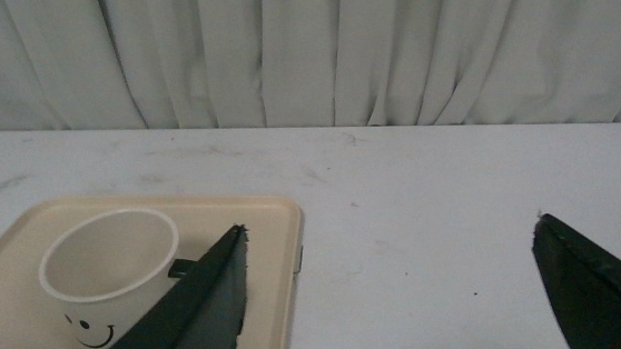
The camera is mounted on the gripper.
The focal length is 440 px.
<question>gripper pushed 10 centimeters where it points... still short of the mug at <108, 269>?</question>
<answer>Yes.</answer>
<question>Tell me which way, left or right, the TCP should go for the mug at <108, 269>.</question>
<answer>Left!</answer>
